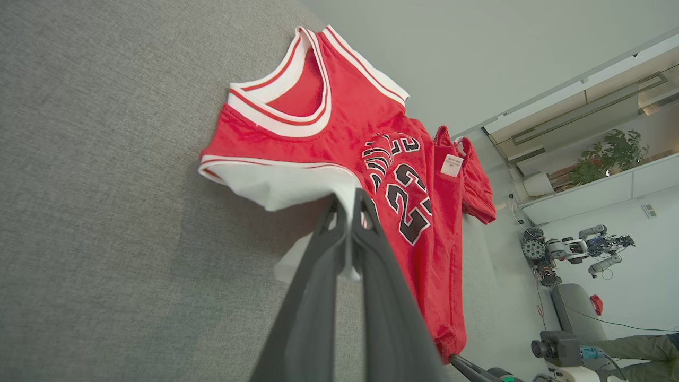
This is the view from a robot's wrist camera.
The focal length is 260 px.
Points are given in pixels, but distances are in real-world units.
range the spot at (380, 166) to the spot at (606, 313) = 3601 millimeters
3D distance between the spot at (536, 184) and the spot at (623, 125) = 1221 millimeters
camera range to the spot at (606, 313) = 2407 millimeters
